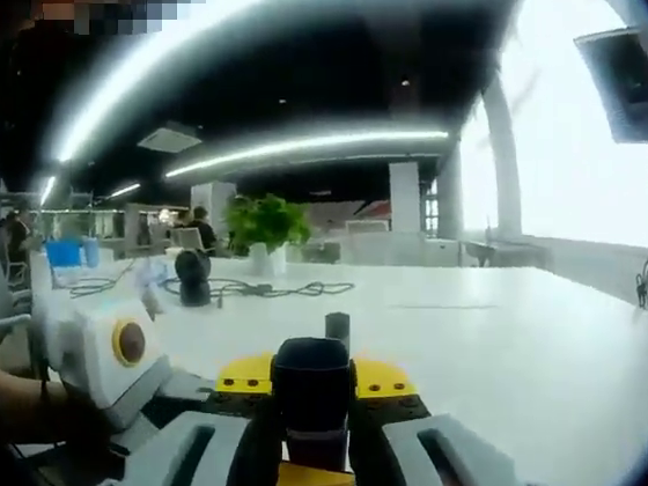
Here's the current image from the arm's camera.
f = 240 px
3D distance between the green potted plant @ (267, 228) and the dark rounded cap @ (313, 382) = 0.83 m
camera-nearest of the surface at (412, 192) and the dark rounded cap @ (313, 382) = The dark rounded cap @ (313, 382)
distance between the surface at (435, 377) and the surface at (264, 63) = 2.83 m
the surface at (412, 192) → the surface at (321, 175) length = 2.04 m
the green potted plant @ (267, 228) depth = 0.87 m
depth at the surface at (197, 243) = 3.10 m
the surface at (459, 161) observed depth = 3.60 m
